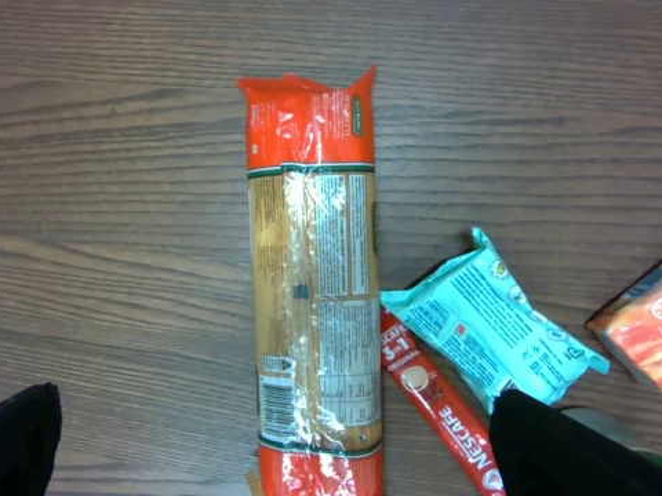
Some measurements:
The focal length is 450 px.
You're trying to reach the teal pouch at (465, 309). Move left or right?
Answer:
Right!
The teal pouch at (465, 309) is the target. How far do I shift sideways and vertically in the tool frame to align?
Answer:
Move 0.115 metres right and 0.080 metres down.
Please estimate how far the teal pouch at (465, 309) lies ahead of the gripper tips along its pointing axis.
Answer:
Around 0.165 metres forward.
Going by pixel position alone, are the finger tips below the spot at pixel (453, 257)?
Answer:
Yes.
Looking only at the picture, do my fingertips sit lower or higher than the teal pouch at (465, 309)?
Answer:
In the picture, the fingertips appear lower than the teal pouch at (465, 309).
